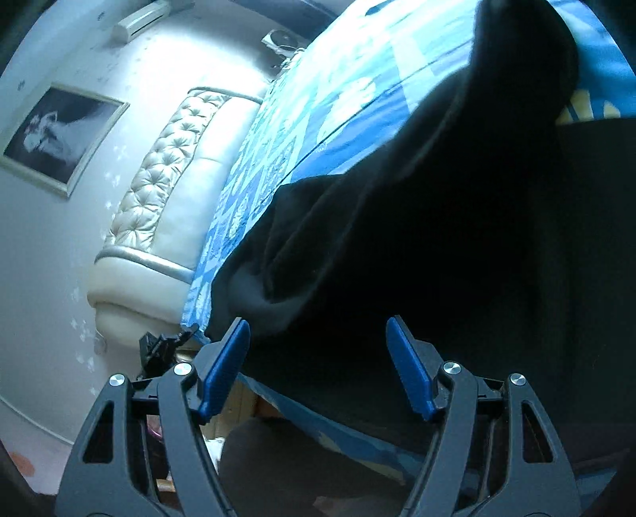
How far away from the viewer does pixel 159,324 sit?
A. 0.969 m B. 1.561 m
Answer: A.
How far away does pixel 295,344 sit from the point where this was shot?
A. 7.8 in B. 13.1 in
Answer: A.
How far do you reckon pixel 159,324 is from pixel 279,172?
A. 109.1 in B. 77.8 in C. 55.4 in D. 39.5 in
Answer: D.
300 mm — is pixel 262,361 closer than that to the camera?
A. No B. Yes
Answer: B.
